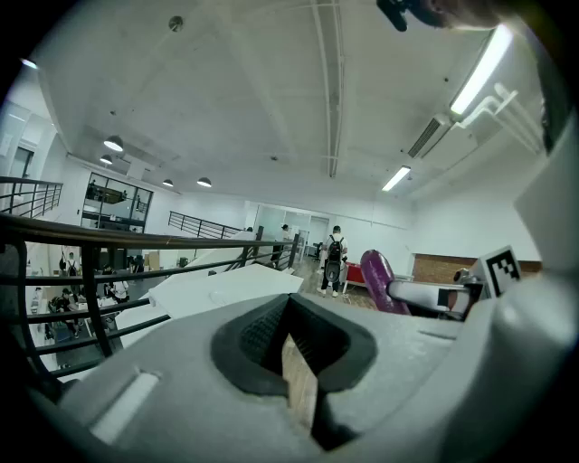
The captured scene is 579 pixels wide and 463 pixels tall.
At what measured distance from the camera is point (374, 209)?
4190mm

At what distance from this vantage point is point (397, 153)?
2.466 m

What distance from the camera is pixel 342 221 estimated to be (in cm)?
443.9

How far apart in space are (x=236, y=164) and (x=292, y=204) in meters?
2.776

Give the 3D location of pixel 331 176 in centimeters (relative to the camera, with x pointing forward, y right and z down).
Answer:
(440.9, 143.2, -182.4)

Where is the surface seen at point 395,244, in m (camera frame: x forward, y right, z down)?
(3.968, 3.615, 0.510)

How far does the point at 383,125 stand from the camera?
6.306 ft

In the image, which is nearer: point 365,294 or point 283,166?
point 365,294

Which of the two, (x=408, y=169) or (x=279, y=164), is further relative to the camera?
(x=279, y=164)

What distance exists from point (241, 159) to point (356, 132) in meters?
3.944

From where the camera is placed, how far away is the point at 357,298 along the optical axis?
317.8 cm

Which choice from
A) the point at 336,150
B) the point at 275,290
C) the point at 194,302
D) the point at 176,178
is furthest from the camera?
the point at 176,178

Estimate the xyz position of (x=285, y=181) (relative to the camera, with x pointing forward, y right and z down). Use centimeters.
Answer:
(480.4, -16.1, -176.7)

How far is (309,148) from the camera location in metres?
3.470

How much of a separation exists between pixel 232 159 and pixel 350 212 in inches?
183.31

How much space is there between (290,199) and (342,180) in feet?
6.365

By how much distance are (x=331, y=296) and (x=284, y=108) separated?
435.8 cm

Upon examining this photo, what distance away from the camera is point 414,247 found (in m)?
3.771

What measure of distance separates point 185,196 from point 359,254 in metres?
8.121

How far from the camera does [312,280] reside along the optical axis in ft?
13.333

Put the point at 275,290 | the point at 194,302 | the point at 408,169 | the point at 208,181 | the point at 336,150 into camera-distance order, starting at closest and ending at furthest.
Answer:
the point at 194,302 < the point at 275,290 < the point at 408,169 < the point at 336,150 < the point at 208,181

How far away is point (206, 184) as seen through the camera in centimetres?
424.8

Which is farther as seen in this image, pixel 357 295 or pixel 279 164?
pixel 279 164
